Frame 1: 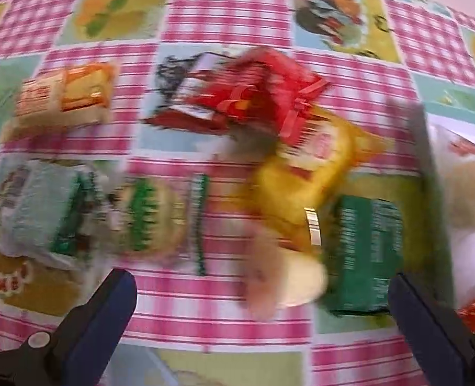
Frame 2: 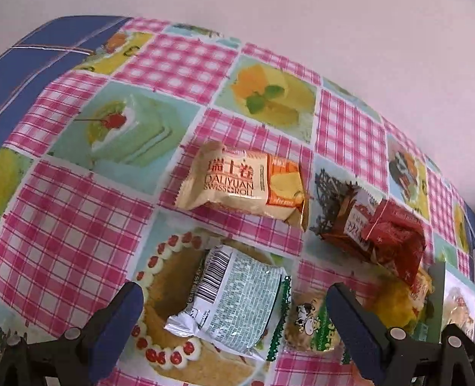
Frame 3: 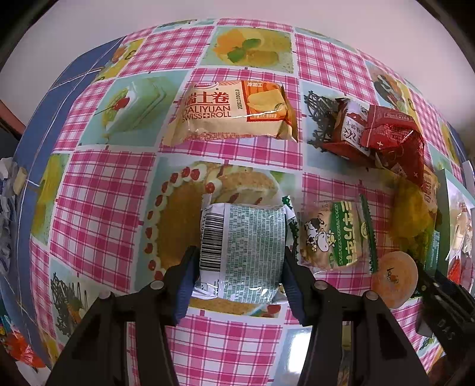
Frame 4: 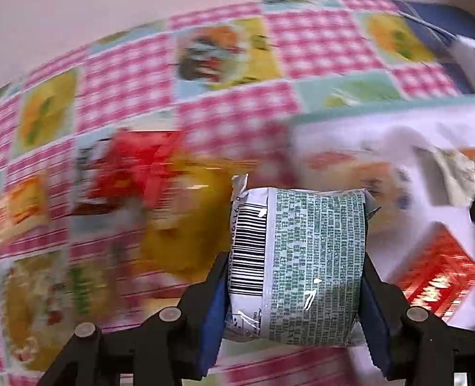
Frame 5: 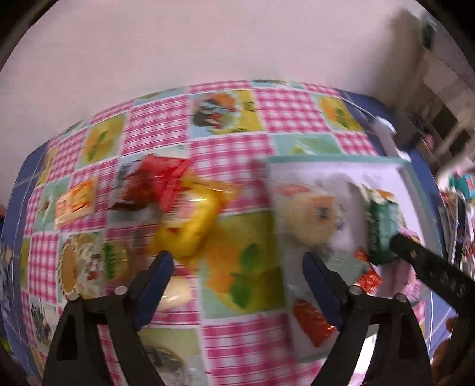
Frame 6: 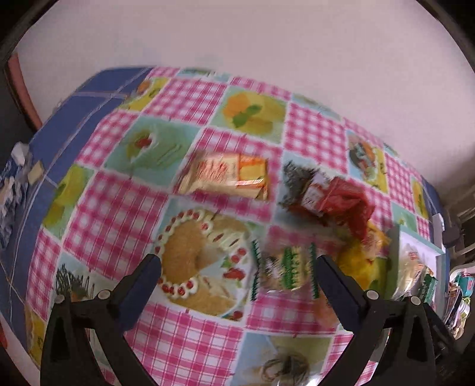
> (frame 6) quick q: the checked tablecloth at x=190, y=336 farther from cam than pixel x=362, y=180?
no
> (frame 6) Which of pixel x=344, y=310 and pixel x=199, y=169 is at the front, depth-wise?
pixel x=344, y=310
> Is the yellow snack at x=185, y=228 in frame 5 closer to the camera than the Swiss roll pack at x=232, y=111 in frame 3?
no
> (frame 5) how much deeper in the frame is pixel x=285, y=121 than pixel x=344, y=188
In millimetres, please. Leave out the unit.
57
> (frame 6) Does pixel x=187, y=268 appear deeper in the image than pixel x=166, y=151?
no
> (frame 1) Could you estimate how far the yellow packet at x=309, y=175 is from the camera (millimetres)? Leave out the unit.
170
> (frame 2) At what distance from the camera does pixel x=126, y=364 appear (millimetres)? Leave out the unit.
110
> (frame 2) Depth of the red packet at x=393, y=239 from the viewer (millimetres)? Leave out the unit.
167
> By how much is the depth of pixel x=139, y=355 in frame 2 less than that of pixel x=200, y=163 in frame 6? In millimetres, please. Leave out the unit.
72
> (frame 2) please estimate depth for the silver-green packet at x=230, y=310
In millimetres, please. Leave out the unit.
125
